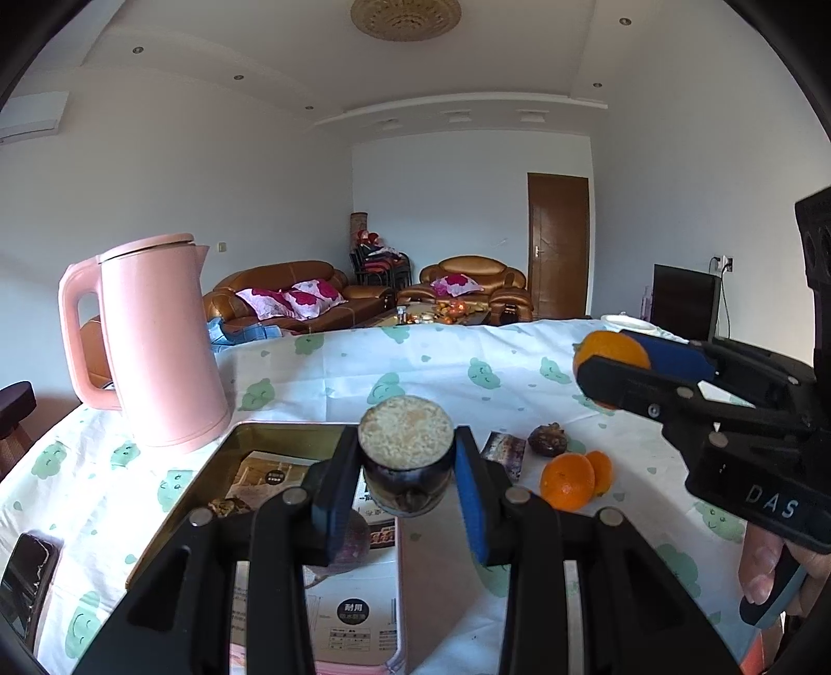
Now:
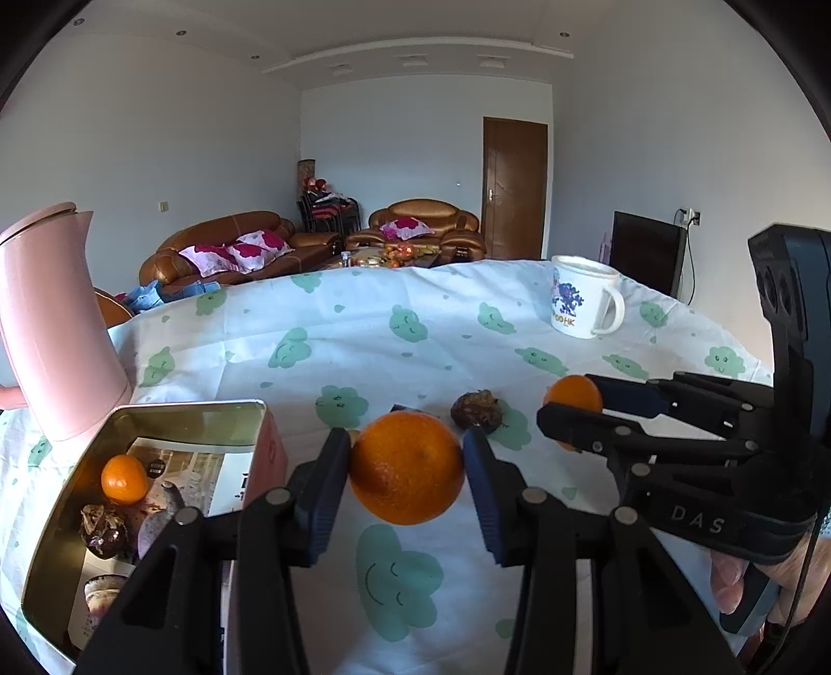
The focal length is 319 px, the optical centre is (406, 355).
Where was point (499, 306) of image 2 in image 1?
[557, 360]
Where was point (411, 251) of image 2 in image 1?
[463, 307]
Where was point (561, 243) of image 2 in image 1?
[604, 299]
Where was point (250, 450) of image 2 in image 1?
hidden
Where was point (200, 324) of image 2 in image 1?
[300, 362]
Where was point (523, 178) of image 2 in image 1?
[567, 234]
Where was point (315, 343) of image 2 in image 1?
[407, 386]
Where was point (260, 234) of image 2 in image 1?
[315, 283]
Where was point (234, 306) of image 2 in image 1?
[332, 350]
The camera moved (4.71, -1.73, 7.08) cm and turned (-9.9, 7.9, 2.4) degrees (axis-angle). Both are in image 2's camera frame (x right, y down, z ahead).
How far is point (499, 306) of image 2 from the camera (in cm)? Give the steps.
In image 1: (557, 360)
Lens distortion: too large to triangulate
Estimated depth ≈ 43.8 cm
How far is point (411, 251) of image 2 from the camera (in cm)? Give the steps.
In image 1: (463, 307)
Lens distortion: small
With the camera's turn undone = (463, 307) rotated by (9.9, -7.9, -2.4) degrees = (417, 248)
Disparity in x = 417 - 411 = 6 px, too small to triangulate
Estimated depth ≈ 208.4 cm
